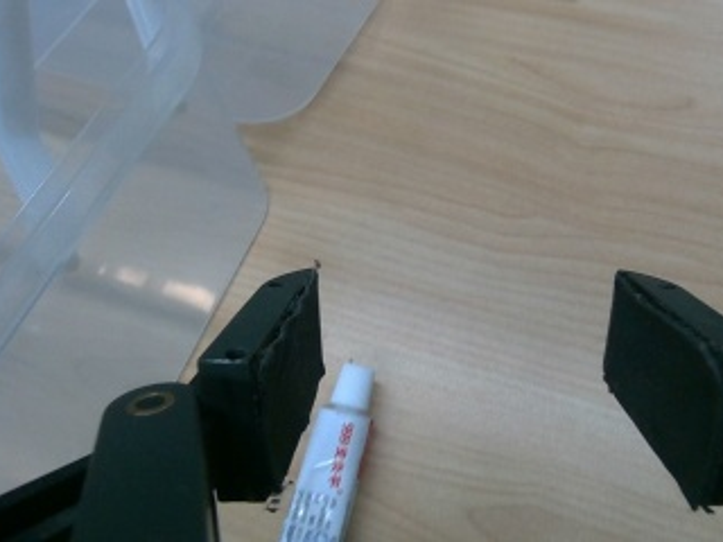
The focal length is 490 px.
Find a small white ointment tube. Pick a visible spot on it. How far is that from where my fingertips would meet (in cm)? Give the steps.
Where the fingertips would meet: at (460, 299), depth ≈ 11.2 cm
Small white ointment tube: at (324, 497), depth ≈ 17.0 cm
Forward = object depth - fingertip depth = 17.0 - 11.2 = 5.8 cm
Right of the fingertips ≈ -4.3 cm
Down from the fingertips ≈ 7.3 cm
Distance = sqrt(forward^2 + right^2 + down^2) = sqrt(5.8^2 + (-4.3)^2 + 7.3^2) = 10.3 cm
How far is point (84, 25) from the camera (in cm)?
29.3
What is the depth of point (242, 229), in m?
0.233
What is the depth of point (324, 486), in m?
0.171
